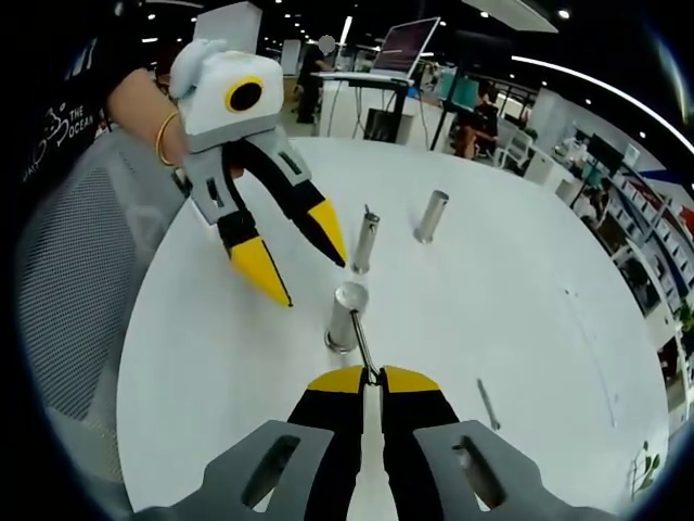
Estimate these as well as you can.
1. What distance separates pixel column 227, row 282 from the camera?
roughly 189 mm
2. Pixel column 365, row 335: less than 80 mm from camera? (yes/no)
no
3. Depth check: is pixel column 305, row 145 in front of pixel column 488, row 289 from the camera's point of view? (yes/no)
no
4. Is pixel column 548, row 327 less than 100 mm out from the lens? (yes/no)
no
